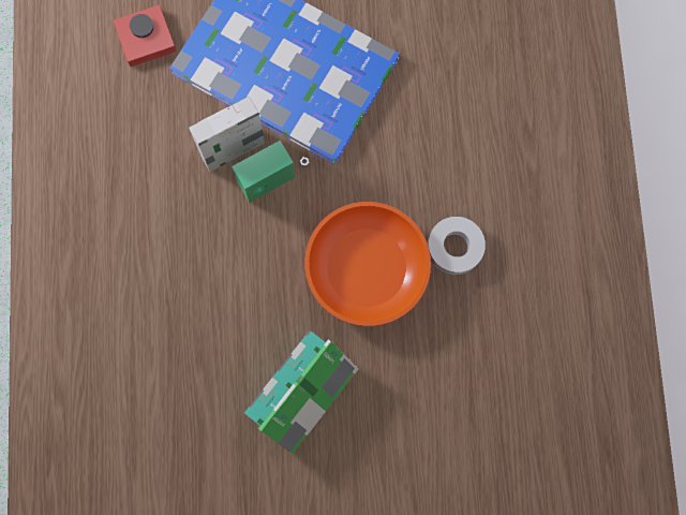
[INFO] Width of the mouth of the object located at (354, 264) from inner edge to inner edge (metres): 0.14
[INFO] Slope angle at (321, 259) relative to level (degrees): 39
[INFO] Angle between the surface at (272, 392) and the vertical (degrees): 90
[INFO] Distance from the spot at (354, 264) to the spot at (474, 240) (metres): 0.15
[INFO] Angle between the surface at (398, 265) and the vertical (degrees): 90
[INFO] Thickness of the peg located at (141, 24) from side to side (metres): 0.03
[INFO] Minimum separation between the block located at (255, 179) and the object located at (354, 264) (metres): 0.07
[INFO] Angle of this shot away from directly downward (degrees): 11
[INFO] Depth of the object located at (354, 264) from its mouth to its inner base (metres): 0.03
